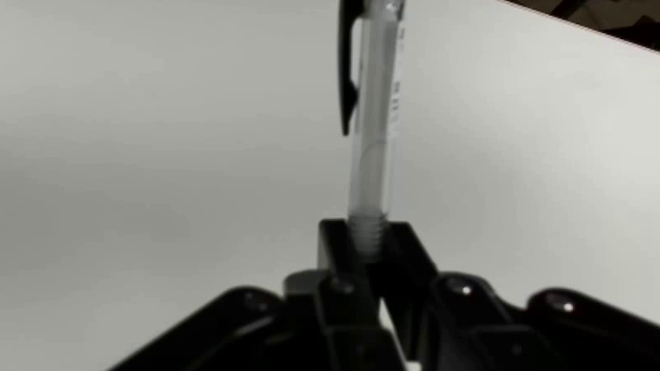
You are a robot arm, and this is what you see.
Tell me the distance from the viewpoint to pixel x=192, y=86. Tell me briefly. 334 millimetres.
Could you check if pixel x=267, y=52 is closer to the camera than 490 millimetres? Yes.
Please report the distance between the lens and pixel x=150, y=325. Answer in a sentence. It's 300 millimetres away.
